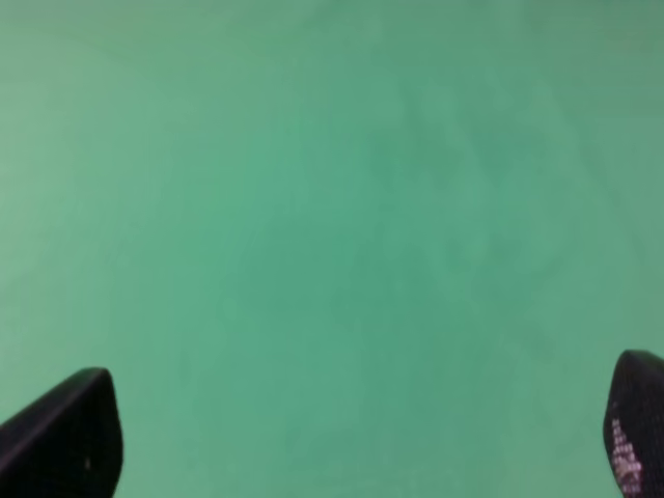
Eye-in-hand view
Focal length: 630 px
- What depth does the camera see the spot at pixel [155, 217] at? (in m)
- 0.385 metres
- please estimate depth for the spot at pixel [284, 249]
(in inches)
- 14.9 inches
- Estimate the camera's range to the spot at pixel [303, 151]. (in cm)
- 41.5 centimetres
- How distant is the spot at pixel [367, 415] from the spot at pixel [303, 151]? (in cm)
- 17.6 centimetres
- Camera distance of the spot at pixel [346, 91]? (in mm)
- 443 millimetres
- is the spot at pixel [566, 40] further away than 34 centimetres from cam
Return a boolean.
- True
